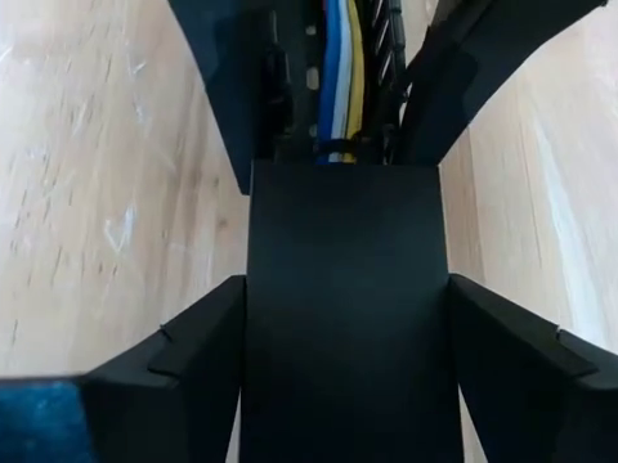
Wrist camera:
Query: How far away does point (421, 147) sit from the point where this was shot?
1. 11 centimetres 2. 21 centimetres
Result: 1
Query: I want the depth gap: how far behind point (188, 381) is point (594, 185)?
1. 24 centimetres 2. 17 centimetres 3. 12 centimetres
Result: 3
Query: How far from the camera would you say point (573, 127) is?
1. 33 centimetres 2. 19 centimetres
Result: 2
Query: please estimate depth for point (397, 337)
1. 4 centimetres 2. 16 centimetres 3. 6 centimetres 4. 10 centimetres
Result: 4
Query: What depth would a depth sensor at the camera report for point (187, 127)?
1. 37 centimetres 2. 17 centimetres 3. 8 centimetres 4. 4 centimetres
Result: 2
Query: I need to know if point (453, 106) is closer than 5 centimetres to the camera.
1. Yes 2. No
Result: 2
